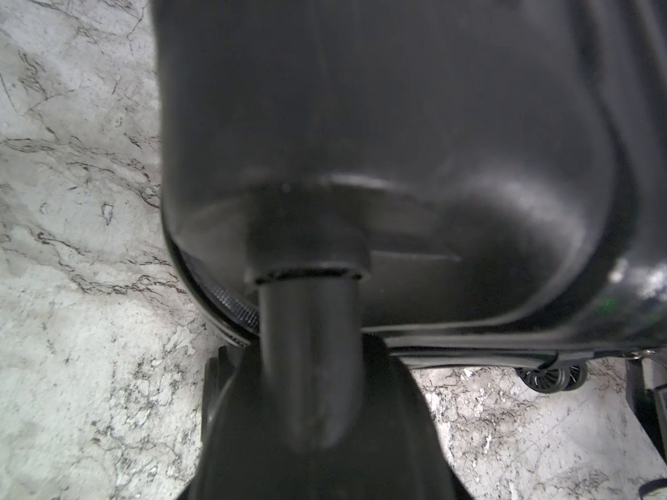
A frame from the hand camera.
- more distant of the surface at (137, 459) / the surface at (87, 24): The surface at (87, 24).
- more distant of the surface at (514, 403) / the surface at (126, 126): The surface at (514, 403).
- the surface at (102, 248) camera range: 196 mm.
